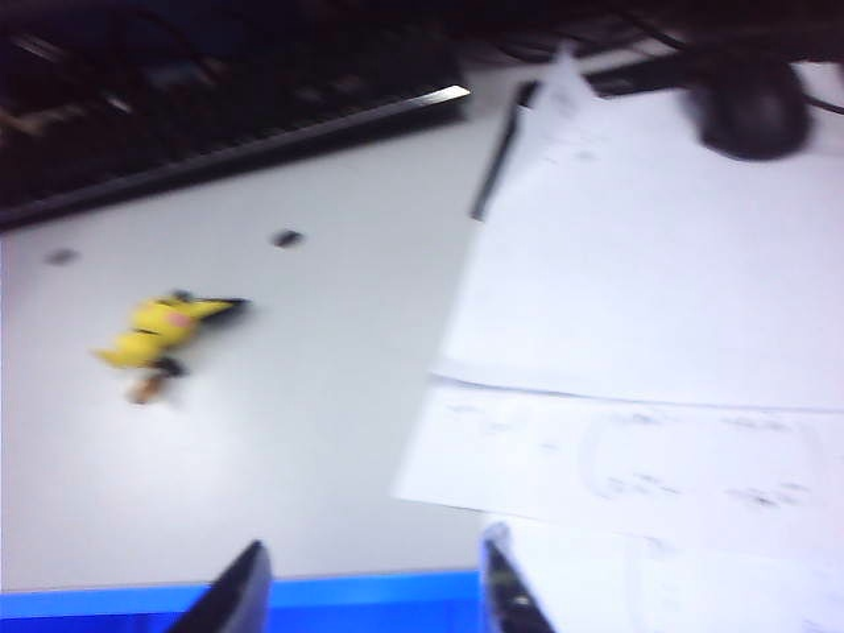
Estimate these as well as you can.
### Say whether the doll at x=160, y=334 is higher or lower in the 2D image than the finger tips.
higher

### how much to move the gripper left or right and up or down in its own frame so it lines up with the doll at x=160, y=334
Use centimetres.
left 14.4 centimetres; down 10.1 centimetres

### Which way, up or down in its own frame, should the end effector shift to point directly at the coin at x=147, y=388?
down

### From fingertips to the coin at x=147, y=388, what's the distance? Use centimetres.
27.2 centimetres

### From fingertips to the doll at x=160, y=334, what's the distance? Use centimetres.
27.6 centimetres

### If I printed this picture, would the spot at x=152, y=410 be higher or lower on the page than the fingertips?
higher

